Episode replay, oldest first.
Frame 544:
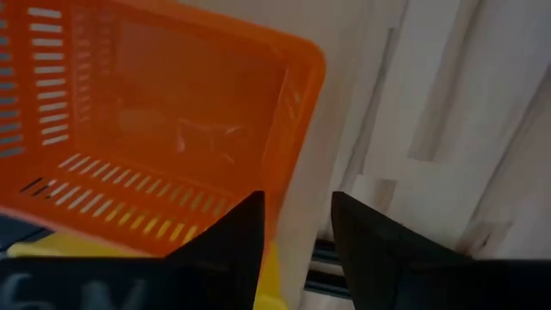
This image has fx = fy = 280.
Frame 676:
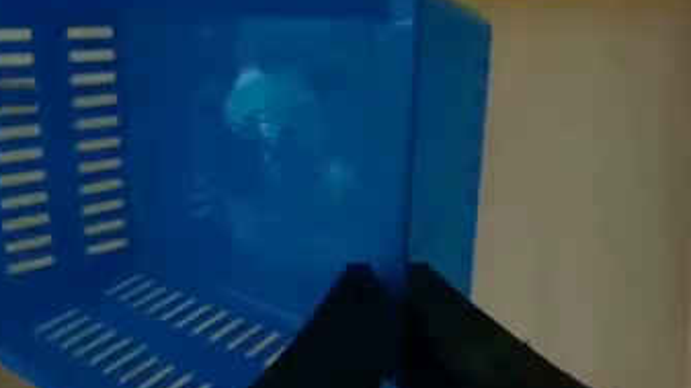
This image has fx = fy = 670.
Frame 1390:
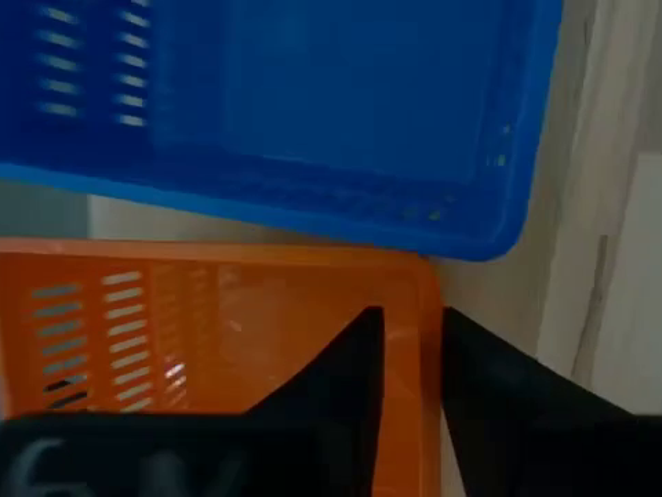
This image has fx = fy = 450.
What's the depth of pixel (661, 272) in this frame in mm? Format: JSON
{"answer_mm": 247}

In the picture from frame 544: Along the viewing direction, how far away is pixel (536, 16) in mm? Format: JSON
{"answer_mm": 240}

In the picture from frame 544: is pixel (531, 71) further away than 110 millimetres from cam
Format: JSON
{"answer": true}

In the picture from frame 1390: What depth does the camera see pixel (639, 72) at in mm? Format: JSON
{"answer_mm": 238}

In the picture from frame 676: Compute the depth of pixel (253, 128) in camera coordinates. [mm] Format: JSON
{"answer_mm": 190}

